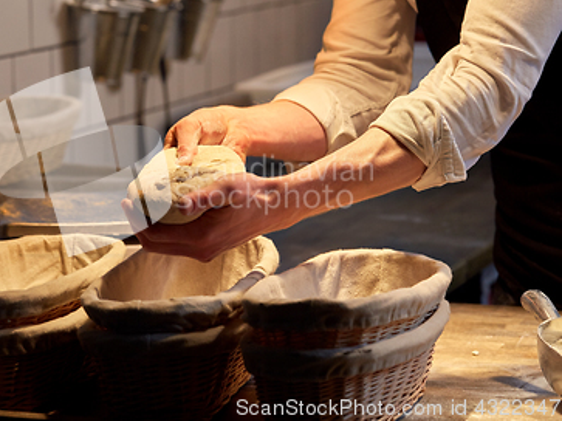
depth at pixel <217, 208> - 131 centimetres
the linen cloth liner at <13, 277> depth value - 143 centimetres
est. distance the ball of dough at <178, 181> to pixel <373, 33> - 45 centimetres
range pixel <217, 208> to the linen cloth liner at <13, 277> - 26 centimetres
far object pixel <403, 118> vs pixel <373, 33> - pixel <373, 33>
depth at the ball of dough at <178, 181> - 136 centimetres
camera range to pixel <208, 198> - 130 centimetres
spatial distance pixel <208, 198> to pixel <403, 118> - 22 centimetres
